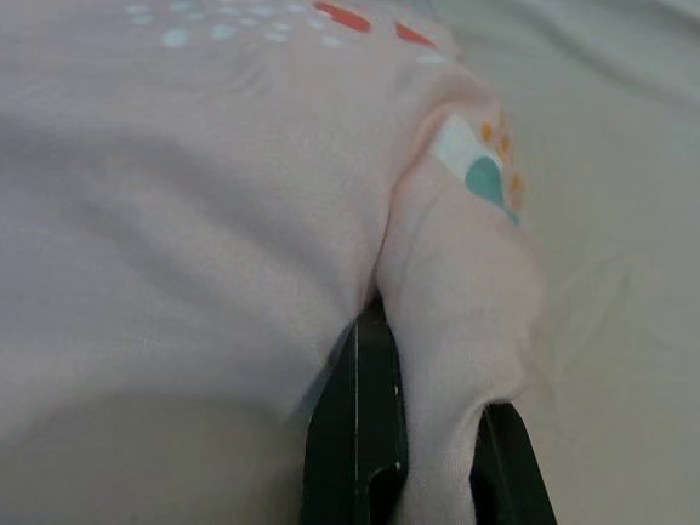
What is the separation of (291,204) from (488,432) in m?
0.05

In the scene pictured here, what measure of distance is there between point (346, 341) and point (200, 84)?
0.205 feet

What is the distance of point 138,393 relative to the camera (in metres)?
0.08

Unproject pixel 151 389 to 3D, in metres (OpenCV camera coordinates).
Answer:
(-0.033, 0.021, 0.081)

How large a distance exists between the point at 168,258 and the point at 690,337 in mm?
239

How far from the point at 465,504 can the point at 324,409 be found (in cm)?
2.3

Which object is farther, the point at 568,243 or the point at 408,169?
the point at 568,243

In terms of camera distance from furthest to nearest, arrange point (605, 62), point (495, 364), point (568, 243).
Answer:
point (605, 62)
point (568, 243)
point (495, 364)

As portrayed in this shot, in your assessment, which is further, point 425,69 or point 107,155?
point 425,69

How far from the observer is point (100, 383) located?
80 mm

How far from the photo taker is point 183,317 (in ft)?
0.28

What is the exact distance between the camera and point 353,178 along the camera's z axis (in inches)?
3.90

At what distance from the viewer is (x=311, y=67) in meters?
0.11

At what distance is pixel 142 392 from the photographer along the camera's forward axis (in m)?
0.08

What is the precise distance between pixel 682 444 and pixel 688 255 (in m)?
0.10

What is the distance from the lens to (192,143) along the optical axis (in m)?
0.09

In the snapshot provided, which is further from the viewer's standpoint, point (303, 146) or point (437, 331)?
point (303, 146)

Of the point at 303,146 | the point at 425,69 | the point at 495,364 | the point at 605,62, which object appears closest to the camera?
the point at 495,364

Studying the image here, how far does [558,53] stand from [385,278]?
14.81 inches

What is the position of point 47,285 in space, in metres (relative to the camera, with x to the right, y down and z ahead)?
(-0.051, 0.004, 0.083)

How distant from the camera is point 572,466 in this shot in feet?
0.66

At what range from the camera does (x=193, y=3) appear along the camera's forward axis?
125 mm

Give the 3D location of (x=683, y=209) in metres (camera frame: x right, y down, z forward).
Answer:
(0.187, -0.030, 0.272)
